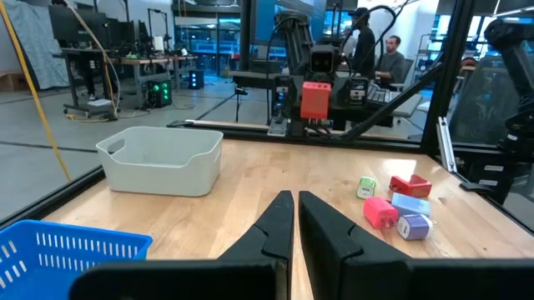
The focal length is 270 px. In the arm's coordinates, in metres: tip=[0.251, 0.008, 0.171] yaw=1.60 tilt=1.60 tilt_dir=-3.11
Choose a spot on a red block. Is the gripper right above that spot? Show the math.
Red block: at (315, 90)
Where the gripper would land: below the picture
Offset right in the picture ≈ 0.072 m
Offset up in the picture ≈ 0.393 m
Picture right, in the arm's axes = (cos(yaw), sin(yaw)) = (cos(1.60), sin(1.60)) = (-0.029, 1.000)
Picture up, in the arm's axes = (-sin(yaw), cos(yaw)) = (-1.000, -0.029)
Move = offset right * picture right + offset up * picture up = 0.072 * (-0.029, 1.000) + 0.393 * (-1.000, -0.029) = (-0.395, 0.061) m
Target = tip + move = (0.251, 0.008) + (-0.395, 0.061) = (-0.144, 0.069) m
Length of the move = sqrt((-0.395)^2 + 0.061^2) = 0.400 m
Lined up (within 0.02 m)? 0.400 >= 0.02, so no
